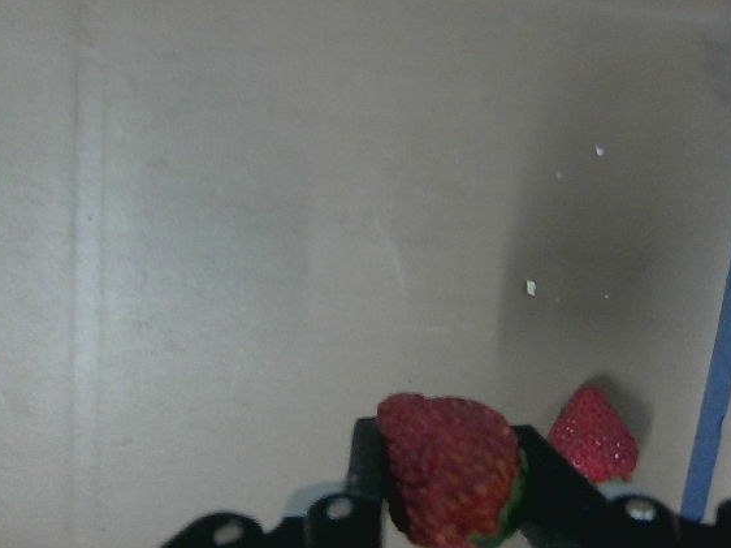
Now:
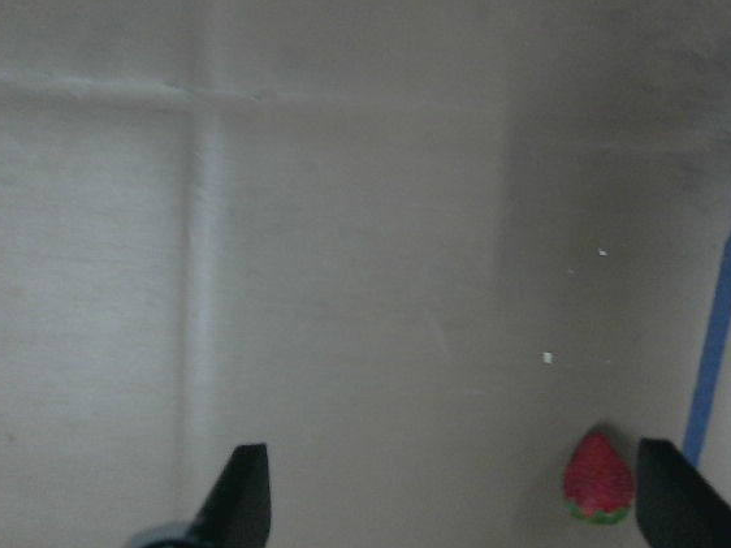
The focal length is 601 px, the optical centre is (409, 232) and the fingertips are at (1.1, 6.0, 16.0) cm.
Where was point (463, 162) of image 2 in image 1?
[425, 24]
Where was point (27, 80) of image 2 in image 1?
out of view
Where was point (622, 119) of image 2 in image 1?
out of view
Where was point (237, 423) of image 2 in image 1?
[141, 360]
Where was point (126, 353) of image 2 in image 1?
[6, 266]
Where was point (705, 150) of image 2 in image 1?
[730, 18]
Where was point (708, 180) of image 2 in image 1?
out of view
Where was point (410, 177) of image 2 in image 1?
[357, 42]
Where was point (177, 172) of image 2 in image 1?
[68, 27]
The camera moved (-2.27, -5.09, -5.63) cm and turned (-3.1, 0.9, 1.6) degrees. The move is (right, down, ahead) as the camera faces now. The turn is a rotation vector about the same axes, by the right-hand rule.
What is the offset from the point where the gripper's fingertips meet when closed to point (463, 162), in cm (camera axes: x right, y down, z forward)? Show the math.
In image 1: (425, 24)
Lens distortion: small
Corrected for the turn = (425, 24) rotated by (3.1, -0.9, -1.6) degrees = (409, -13)
Shift in y = -13 − 162 = -175 px
Pixels from centre = -13 − 232 = -245 px
Depth = (focal length × move down − pixels from centre × move ahead) / shift = (601 × (-5.09) − (-245) × (-5.63)) / (-175) = (-3059.09 − 1379.35) / (-175) = -4438.44 / (-175) = 25.4 cm
Right of the camera = (x − centre x) × depth / focal length = (463 − 409) × 25.4 / 601 = 2.3 cm
Down from the camera = (y − centre y) × depth / focal length = (162 − 232) × 25.4 / 601 = -3.0 cm
From the fingertips = (right, down, depth) − fingertips = (2.3, -3.0, 25.4) − (1.1, 6.0, 16.0) = (1.2, -9.0, 9.4) cm
Is that point where the fingertips would close? no
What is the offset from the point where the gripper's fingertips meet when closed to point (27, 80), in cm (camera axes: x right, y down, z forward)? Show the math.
In image 1: out of view, so can't triangulate
Estimated depth ≈ 24.6 cm
Right of the camera = (x − centre x) × depth / focal length = (27 − 409) × 24.6 / 601 = -15.6 cm
Down from the camera = (y − centre y) × depth / focal length = (80 − 232) × 24.6 / 601 = -6.2 cm
From the fingertips = (right, down, depth) − fingertips = (-15.6, -6.2, 24.6) − (1.1, 6.0, 16.0) = (-16.7, -12.2, 8.6) cm
Is that point where the fingertips would close? no
